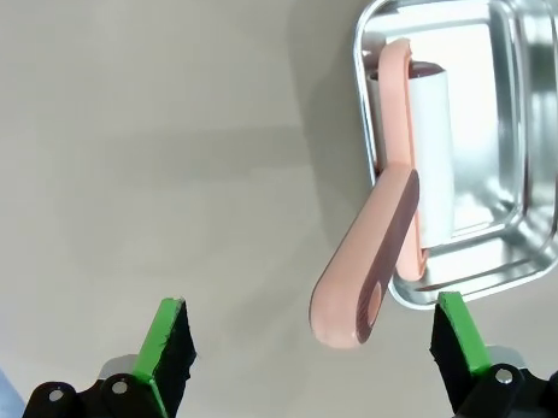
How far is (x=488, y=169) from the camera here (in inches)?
10.77

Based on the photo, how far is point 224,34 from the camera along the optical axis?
236 millimetres

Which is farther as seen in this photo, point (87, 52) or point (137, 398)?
point (87, 52)

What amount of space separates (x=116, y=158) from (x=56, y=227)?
0.073m

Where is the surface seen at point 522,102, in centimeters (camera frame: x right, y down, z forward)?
(15.7, -6.7, 24.7)

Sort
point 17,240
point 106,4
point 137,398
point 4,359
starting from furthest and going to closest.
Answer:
point 4,359, point 17,240, point 106,4, point 137,398

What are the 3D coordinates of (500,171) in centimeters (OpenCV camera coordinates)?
(15.2, -2.4, 27.4)

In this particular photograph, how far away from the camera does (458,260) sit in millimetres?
273

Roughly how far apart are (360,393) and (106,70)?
323 millimetres

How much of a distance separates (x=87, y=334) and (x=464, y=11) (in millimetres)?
357

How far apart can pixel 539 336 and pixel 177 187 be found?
0.341 meters

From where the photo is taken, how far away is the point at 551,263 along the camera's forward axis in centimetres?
24.2

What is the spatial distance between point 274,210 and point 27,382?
0.297 meters

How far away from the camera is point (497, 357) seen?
0.098 m

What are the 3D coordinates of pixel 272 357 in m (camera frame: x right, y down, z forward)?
(-0.006, 0.118, 0.335)

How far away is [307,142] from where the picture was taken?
0.867ft

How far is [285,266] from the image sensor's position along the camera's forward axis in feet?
0.983

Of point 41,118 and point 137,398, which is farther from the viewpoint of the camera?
point 41,118

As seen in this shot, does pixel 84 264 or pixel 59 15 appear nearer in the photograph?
pixel 59 15

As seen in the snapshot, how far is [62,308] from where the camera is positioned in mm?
311

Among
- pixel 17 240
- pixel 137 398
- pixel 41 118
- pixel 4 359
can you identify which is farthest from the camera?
pixel 4 359

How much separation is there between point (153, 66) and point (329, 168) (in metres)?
0.124

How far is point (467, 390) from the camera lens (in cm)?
9.7
